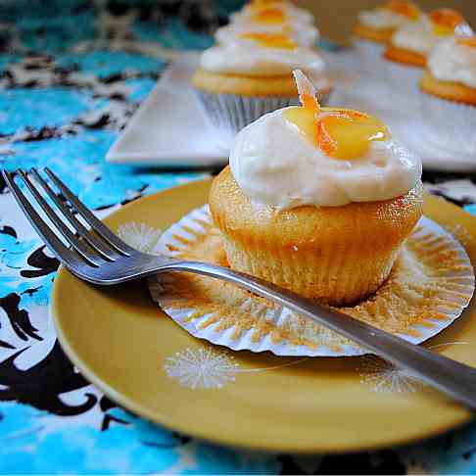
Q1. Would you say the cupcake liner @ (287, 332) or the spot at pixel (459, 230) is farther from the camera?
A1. the spot at pixel (459, 230)

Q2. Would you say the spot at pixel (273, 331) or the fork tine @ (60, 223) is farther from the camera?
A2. the fork tine @ (60, 223)

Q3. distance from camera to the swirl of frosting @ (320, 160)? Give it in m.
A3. 0.295 meters

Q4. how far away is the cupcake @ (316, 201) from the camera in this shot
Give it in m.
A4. 0.296 meters

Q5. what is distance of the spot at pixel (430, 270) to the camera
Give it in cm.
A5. 32.7 centimeters

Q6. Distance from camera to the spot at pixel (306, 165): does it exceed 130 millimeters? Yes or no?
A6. yes

